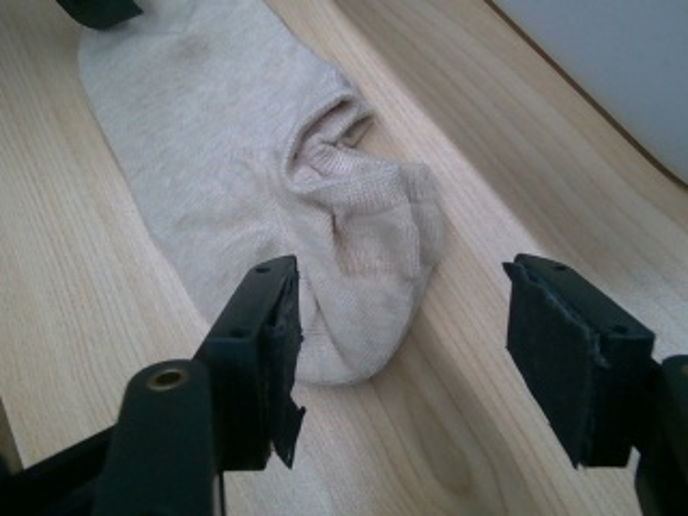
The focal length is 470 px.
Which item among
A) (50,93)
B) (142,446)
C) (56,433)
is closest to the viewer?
(142,446)

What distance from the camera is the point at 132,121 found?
0.19 metres

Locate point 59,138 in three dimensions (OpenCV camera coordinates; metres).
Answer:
(-0.114, -0.048, 0.191)

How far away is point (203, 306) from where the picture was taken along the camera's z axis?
15.8cm

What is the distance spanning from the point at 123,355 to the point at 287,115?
10.1cm

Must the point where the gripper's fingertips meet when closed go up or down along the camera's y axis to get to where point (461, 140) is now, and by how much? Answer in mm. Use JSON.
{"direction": "up", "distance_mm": 47}

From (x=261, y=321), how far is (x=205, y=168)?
115 mm

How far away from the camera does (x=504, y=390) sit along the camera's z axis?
0.13 metres

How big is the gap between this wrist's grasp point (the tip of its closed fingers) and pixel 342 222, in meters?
0.05

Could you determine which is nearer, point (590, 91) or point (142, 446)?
point (142, 446)

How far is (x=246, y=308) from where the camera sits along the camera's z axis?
0.08 metres

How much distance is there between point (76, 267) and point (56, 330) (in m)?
0.02

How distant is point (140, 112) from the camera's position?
18.7cm

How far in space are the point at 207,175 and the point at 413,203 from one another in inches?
3.01

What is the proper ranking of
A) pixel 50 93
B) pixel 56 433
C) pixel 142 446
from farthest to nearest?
pixel 50 93 > pixel 56 433 > pixel 142 446

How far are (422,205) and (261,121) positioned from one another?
2.72 inches

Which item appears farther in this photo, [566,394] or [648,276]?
[648,276]

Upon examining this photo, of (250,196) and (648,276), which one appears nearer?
(648,276)

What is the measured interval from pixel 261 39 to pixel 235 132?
0.04 metres

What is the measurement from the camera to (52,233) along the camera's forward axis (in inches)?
7.01

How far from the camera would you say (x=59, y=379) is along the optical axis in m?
0.16

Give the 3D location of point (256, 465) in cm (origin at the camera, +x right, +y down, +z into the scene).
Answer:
(-1.3, 3.1, 7.1)

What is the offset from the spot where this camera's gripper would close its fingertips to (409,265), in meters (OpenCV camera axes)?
(0.007, -0.004, 0.037)

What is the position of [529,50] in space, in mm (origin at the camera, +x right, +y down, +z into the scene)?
(67, -74, 164)

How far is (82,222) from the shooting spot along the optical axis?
177mm

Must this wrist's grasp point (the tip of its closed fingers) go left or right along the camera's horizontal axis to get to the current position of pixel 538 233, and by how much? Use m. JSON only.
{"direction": "right", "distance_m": 0.047}

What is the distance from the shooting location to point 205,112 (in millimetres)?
181
